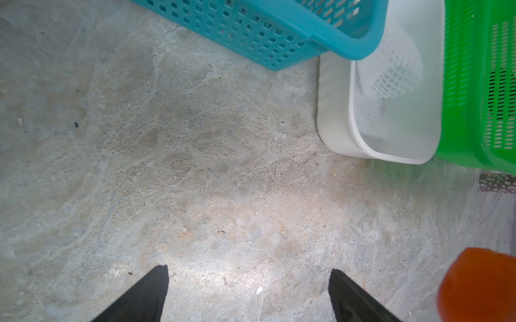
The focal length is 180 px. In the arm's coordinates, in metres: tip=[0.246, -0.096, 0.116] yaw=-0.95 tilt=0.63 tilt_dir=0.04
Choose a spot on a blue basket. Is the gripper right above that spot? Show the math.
Blue basket: pixel (316, 28)
Where the gripper would land: (214, 223)
Gap right in the picture ≈ 0.045 m
Gap up in the picture ≈ 0.136 m
Picture right, in the arm's axes = (cos(yaw), sin(yaw)) = (cos(-0.95), sin(-0.95)) = (0.582, -0.813)
Picture up, in the arm's axes = (-sin(yaw), cos(yaw)) = (0.813, 0.582)
Move = gap right × picture right + gap up × picture up = 0.045 × (0.582, -0.813) + 0.136 × (0.813, 0.582) = (0.137, 0.043) m
Goal = tip + move = (0.246, -0.096) + (0.137, 0.043) = (0.383, -0.053) m
Distance to move = √(0.137² + 0.043²) = 0.144 m
Lined up (within 0.02 m)? 0.144 ≥ 0.02, so no
